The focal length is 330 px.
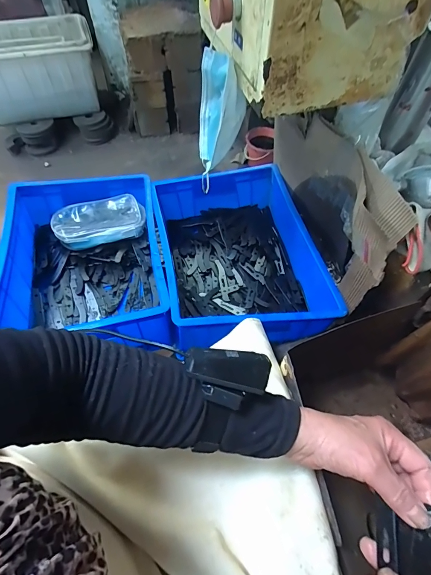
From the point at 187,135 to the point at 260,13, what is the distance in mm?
1843

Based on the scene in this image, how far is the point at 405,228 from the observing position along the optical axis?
0.443 meters

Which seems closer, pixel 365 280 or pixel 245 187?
pixel 365 280

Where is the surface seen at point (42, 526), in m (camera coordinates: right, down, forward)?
(-0.095, 0.131, 0.182)

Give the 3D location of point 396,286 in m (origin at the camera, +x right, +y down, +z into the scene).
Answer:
(0.298, -0.002, 0.547)

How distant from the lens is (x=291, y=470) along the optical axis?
1.193 feet

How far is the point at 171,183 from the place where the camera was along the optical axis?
77.6cm

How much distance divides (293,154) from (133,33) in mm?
1609

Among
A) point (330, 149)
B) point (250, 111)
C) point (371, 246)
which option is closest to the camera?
point (371, 246)

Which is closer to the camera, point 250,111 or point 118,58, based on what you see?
point 250,111

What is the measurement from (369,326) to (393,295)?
0.128 meters

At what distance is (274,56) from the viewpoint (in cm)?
36.6

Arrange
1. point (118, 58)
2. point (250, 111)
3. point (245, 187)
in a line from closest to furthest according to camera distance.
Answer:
point (245, 187) < point (250, 111) < point (118, 58)

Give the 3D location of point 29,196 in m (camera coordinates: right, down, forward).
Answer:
(-0.421, -0.205, 0.751)

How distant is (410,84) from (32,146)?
213.4cm

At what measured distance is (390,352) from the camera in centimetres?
53.4

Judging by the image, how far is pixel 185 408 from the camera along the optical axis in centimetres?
28.2

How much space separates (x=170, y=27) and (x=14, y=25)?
76.1cm

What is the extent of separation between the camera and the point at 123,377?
0.274 metres

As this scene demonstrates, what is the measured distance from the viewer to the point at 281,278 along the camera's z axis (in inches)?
29.18

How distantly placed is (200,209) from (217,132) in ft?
1.170

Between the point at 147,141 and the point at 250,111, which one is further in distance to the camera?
the point at 147,141

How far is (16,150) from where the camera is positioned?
2.011m
